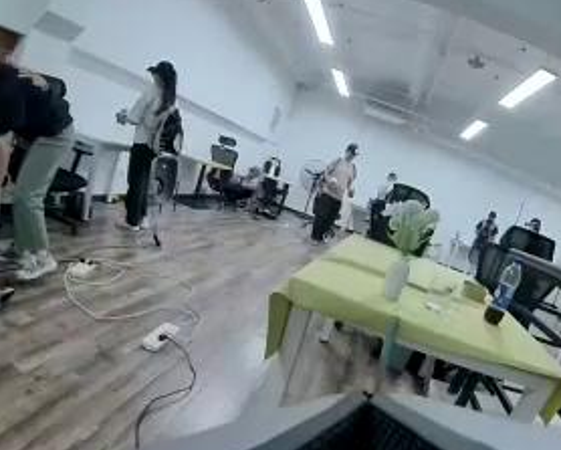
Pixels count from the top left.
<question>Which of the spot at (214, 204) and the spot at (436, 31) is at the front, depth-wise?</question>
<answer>the spot at (436, 31)</answer>
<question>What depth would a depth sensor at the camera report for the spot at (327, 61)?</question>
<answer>5.50 metres</answer>
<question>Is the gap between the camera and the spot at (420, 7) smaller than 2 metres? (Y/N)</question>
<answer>N</answer>
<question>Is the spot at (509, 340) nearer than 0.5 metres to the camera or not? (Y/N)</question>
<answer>N</answer>
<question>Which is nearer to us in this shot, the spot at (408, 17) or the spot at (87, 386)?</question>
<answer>the spot at (87, 386)</answer>
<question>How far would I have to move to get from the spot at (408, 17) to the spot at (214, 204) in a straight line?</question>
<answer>4.27 metres</answer>
